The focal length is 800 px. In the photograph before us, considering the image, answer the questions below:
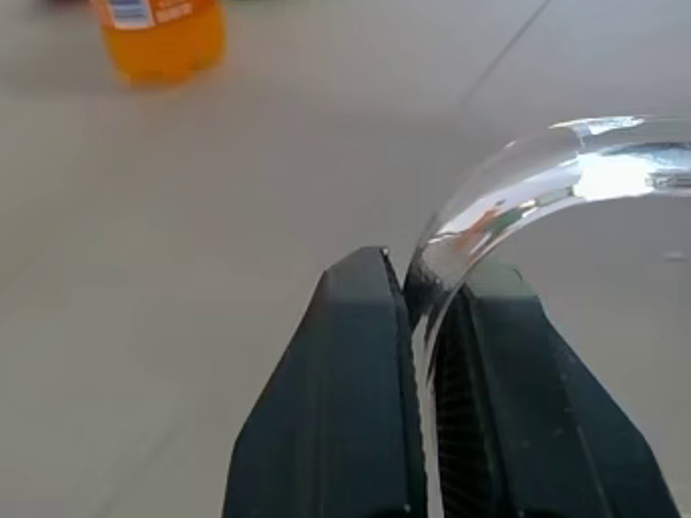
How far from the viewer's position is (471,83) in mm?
356

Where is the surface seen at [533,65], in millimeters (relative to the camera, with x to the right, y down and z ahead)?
(87, -90, 362)

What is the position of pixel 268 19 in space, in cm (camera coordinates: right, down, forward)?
(-4.5, -14.0, 45.3)

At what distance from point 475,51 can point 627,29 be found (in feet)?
0.24

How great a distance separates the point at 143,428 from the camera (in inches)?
8.73

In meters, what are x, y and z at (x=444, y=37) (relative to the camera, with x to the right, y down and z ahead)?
(0.051, -0.114, 0.400)

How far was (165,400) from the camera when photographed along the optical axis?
229 mm

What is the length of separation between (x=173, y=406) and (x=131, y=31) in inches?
8.68

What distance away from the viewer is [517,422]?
0.222 ft

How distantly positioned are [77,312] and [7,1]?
1.191ft

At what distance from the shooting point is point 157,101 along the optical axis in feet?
1.26

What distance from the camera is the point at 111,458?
215 millimetres

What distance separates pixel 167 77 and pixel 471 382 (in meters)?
0.35

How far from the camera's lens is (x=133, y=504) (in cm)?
20.3

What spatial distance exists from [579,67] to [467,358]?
0.31 metres

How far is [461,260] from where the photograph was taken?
8.6 cm

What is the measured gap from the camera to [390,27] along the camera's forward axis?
0.42 m
